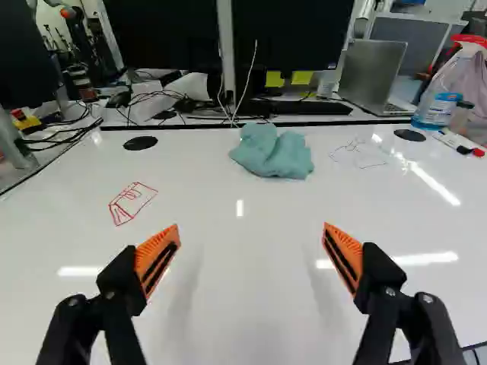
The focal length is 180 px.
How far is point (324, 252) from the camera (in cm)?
25.1
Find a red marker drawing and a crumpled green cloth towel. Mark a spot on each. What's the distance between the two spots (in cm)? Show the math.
Red marker drawing: at (132, 201), depth: about 31.9 cm
Crumpled green cloth towel: at (272, 153), depth: about 43.2 cm
Difference in the image plane: about 28.1 cm
Depth difference = 43.2 - 31.9 = 11.3 cm
Distance = sqrt(difference in the image plane^2 + depth difference^2) = sqrt(28.1^2 + 11.3^2) = 30.3 cm
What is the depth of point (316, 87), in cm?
92.2
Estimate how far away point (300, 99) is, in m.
0.82
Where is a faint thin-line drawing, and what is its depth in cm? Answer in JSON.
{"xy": [358, 154], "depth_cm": 48.1}
